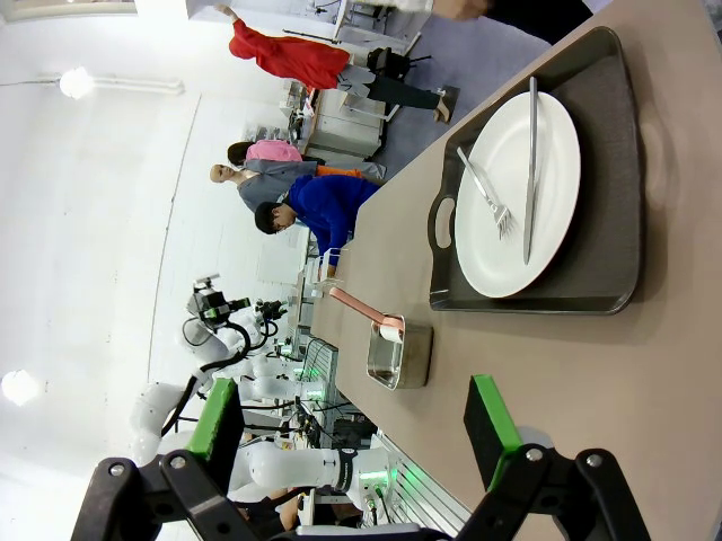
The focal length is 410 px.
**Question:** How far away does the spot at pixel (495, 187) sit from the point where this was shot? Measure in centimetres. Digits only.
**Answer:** 52

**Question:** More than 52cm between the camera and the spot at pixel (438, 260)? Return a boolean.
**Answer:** True

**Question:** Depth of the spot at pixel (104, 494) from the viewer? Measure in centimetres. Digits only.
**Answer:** 8

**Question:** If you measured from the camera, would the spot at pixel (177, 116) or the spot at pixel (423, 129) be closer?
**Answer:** spot at pixel (423, 129)

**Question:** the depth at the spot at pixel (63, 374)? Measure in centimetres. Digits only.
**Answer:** 370

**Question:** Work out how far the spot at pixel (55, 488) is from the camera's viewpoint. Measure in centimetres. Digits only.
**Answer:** 356

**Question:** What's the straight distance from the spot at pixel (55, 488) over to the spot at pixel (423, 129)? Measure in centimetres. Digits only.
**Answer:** 582

